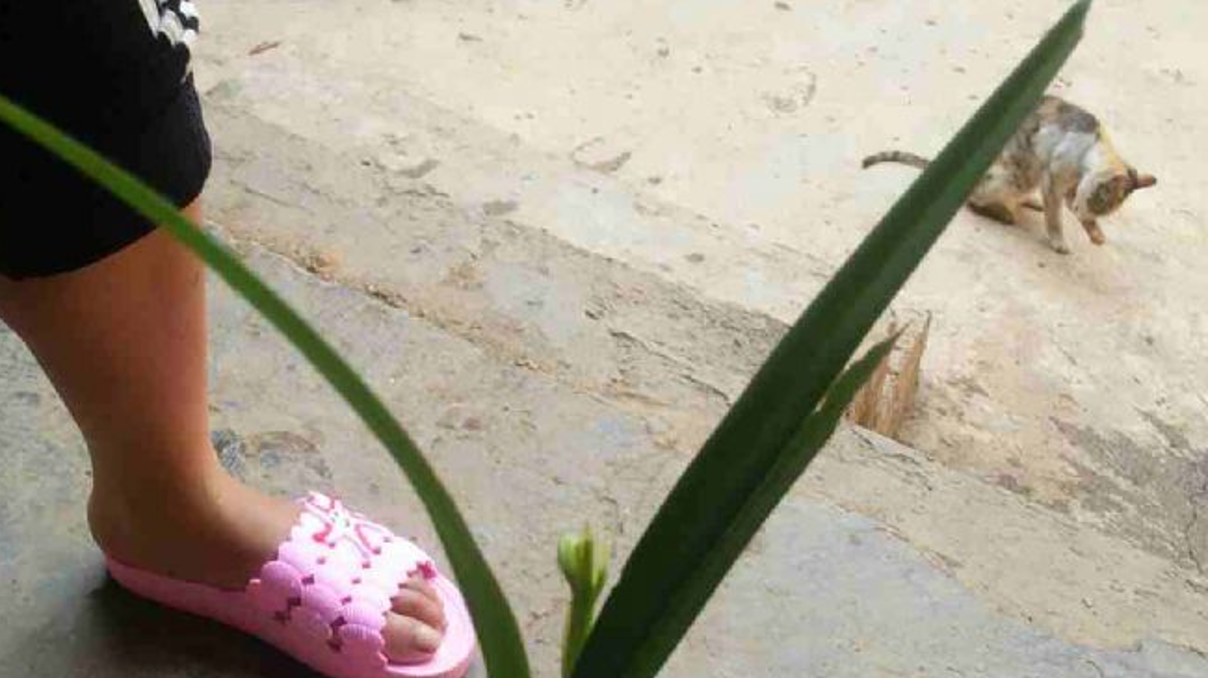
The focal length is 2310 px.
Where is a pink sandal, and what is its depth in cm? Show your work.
Position in the image: (331, 602)
Edges: (108, 558), (472, 632)
Size in pixels = sqrt((472 - 108)^2 + (632 - 558)^2) = 371 px
Actual size ≈ 22.5 cm
Depth = focal length * actual size / size in pixels = 2310 * 22.5 / 371 = 140.1 cm
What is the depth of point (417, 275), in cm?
178.4
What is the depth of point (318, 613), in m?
1.379
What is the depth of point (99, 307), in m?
1.278
